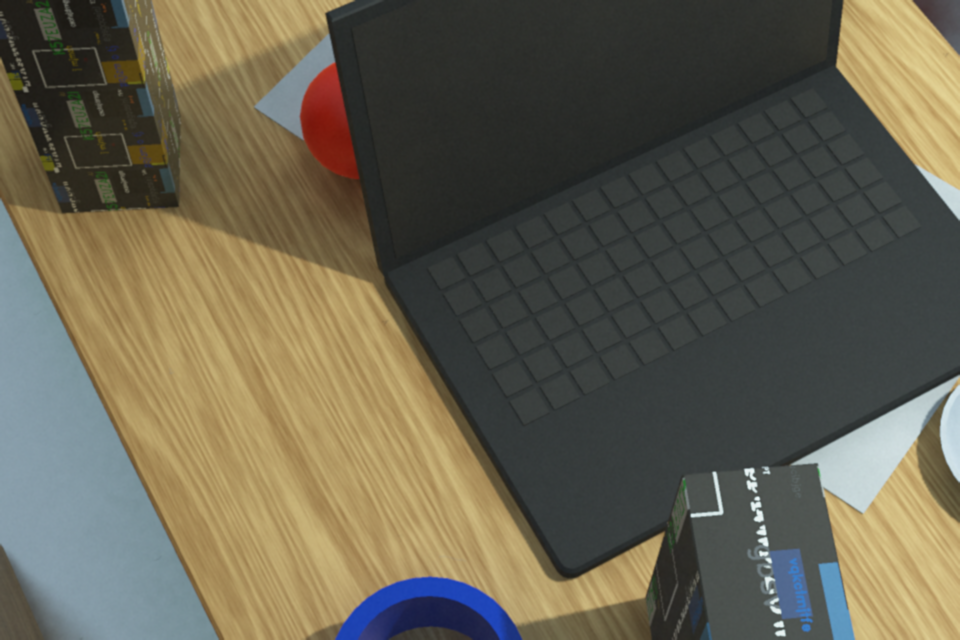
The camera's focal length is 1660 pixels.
Question: Can you measure the point at x=284, y=483 to the laptop at x=643, y=241? In inches, please.
Answer: The distance from the point at x=284, y=483 to the laptop at x=643, y=241 is 10 inches.

Question: Now find how far the point at x=779, y=139 is from the point at x=361, y=143. In inches, please.
Answer: The segment joining the point at x=361, y=143 and the point at x=779, y=139 has a length of 11 inches.

Question: Tell me the distance from the camera to the laptop at x=643, y=241. In inches, please.
Answer: In this image, the depth of the laptop at x=643, y=241 is roughly 37 inches.

Question: What's the camera depth reading for the point at x=779, y=139? In inches, please.
Answer: Judging by eye, the point at x=779, y=139 is 39 inches from the camera.

Question: Where along the depth axis is the point at x=585, y=391, counting from the camera? In inches, please.
Answer: Seen from the camera, the point at x=585, y=391 lies at a depth of 36 inches.

Question: Tell me the distance from the camera to the point at x=547, y=284. In inches, please.
Answer: The range from the camera to the point at x=547, y=284 is 37 inches.

